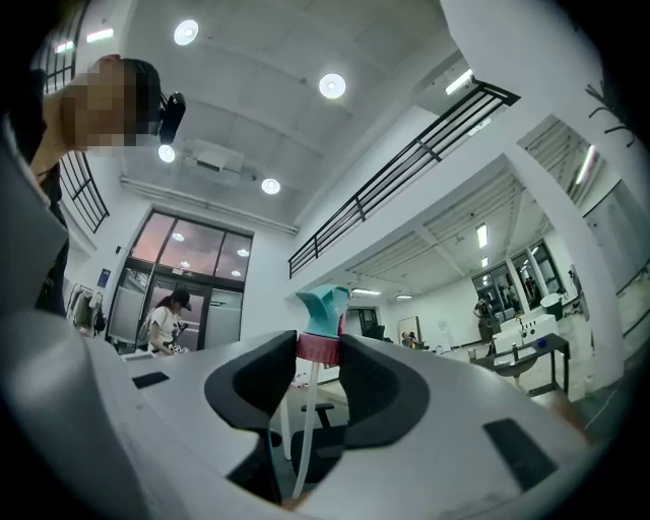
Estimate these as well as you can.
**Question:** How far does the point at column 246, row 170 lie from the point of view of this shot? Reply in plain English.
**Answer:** I'd say 11.2 feet.

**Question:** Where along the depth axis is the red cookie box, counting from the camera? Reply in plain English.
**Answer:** I don't see any red cookie box in this image.

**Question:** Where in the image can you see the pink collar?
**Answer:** column 320, row 348

